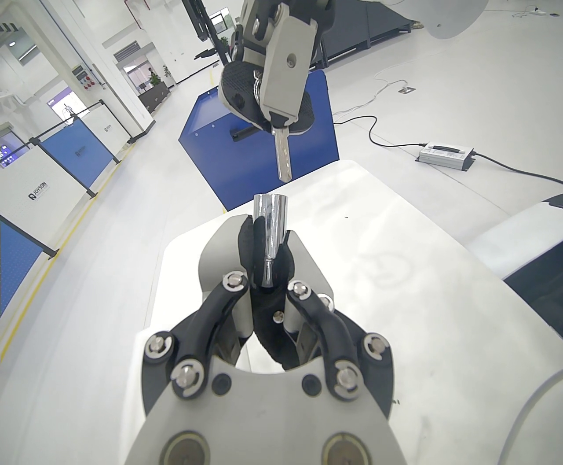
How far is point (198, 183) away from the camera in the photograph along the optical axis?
2.313 meters

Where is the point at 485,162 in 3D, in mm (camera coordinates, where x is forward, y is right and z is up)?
(1129, 1250, 429)

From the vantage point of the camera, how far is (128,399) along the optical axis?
0.309m

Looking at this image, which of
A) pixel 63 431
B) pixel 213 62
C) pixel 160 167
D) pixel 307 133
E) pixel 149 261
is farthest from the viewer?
pixel 213 62

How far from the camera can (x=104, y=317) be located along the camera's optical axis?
1.458 metres

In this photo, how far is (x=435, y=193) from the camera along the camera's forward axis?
1135mm

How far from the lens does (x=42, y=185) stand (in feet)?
9.217

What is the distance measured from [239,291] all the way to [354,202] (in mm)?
440

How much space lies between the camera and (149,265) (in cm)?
166.6

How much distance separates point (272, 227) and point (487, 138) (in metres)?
1.898

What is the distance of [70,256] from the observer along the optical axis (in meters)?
2.393

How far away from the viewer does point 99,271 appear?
6.251 feet

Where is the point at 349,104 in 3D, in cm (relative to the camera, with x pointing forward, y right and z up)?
(227.8, 88.9, 146.1)

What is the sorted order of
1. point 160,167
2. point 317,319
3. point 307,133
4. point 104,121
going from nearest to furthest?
1. point 317,319
2. point 307,133
3. point 160,167
4. point 104,121

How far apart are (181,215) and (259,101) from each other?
2.036m

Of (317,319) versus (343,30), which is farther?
(343,30)

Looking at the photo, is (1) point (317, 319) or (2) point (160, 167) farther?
(2) point (160, 167)

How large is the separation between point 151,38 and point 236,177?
735.2 cm

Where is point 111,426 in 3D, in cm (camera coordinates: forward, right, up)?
(92.6, -76.4, -92.1)

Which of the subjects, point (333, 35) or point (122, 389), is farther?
point (333, 35)

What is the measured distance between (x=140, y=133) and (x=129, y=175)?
8.141ft

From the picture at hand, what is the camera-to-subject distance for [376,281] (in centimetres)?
33.4

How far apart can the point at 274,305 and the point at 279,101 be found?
10.7cm
